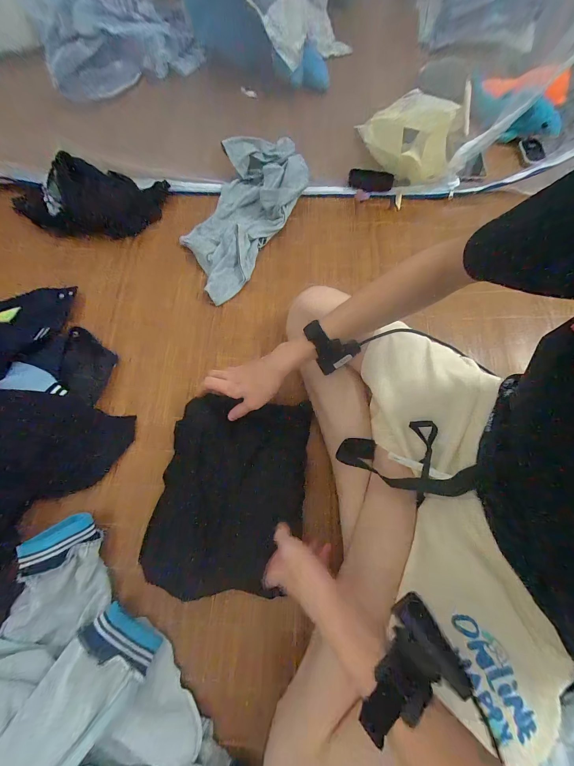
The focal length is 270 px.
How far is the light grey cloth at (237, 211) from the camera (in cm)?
59.9
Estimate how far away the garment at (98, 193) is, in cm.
59.6
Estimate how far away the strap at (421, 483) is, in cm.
41.6
